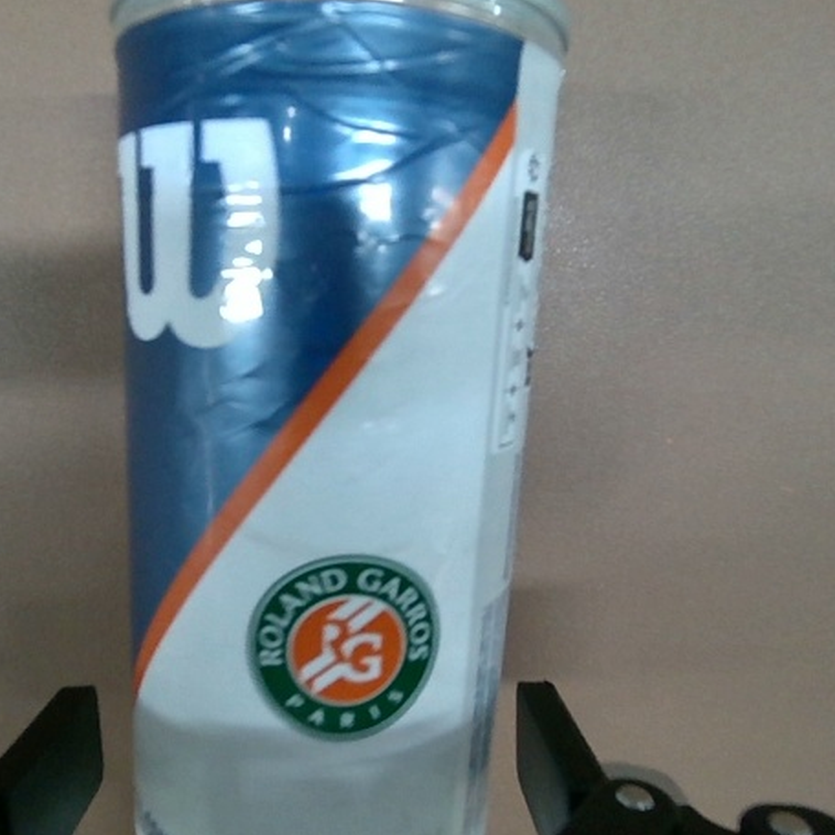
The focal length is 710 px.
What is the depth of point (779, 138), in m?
0.165
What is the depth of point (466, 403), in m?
0.105
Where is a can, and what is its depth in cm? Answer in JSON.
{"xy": [337, 160], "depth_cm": 9.1}
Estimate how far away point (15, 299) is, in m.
0.165
